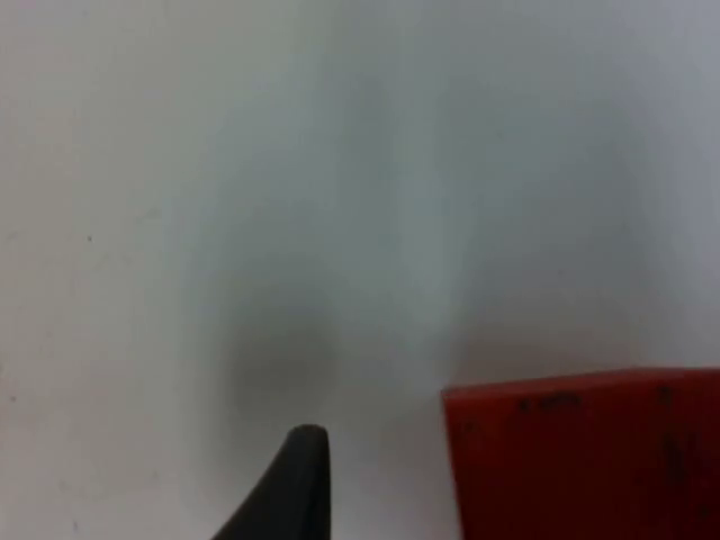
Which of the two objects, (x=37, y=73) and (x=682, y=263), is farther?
(x=37, y=73)

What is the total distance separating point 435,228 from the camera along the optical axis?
0.168 meters

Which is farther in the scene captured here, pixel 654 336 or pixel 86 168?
pixel 86 168

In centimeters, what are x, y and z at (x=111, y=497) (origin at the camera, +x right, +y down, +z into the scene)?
(-5.9, 5.0, 16.4)

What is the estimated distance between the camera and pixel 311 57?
0.180 metres

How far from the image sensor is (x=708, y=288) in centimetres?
15.9

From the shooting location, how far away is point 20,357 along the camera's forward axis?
17.4 cm

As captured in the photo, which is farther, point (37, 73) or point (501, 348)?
point (37, 73)

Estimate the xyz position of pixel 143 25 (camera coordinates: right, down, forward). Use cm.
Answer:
(-5.8, -7.2, 18.8)

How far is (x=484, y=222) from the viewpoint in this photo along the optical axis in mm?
168

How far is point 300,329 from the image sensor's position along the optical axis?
0.548ft

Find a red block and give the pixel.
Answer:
(586,456)

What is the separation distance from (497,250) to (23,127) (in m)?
0.130

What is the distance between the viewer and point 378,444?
16.0cm

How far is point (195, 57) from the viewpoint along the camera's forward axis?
18.4 cm

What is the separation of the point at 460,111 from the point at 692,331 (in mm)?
76

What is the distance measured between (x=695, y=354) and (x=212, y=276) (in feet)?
0.379

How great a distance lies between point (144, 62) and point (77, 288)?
6.3cm
